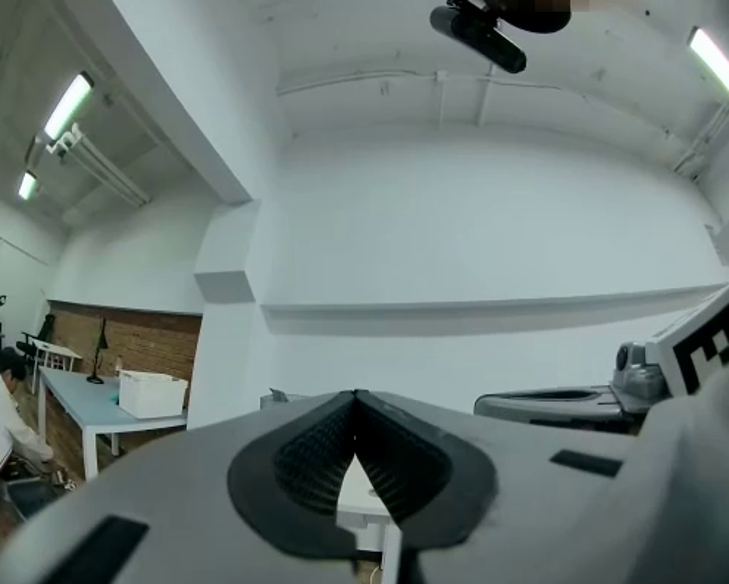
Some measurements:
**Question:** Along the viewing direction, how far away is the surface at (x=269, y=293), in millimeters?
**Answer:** About 1208 millimeters

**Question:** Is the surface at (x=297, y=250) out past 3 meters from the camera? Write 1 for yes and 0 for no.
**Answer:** 0

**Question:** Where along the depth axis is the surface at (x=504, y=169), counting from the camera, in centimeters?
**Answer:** About 134.0 centimeters

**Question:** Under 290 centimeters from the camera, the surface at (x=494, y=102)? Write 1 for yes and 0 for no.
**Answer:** 1

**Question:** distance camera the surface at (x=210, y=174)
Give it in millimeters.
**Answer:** About 1008 millimeters

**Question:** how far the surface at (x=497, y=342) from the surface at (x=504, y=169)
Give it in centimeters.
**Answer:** About 119.7 centimeters

